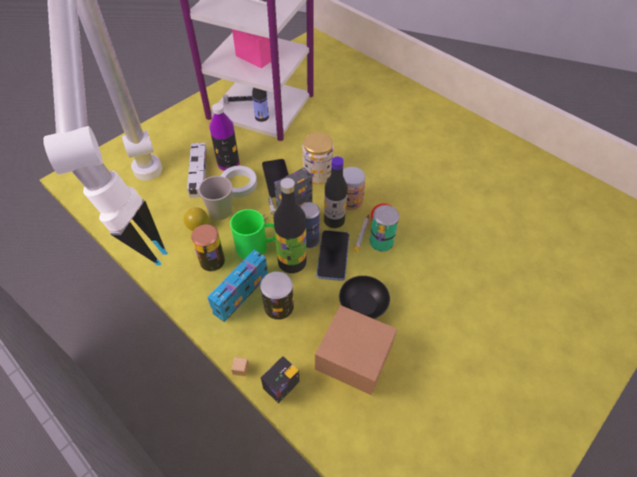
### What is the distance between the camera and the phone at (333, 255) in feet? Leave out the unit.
4.3

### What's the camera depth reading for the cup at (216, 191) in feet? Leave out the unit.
4.5

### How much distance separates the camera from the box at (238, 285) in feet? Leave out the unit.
3.8

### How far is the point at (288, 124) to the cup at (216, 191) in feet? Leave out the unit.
1.3

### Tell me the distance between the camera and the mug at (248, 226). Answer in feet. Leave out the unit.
4.3

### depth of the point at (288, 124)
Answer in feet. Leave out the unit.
5.3

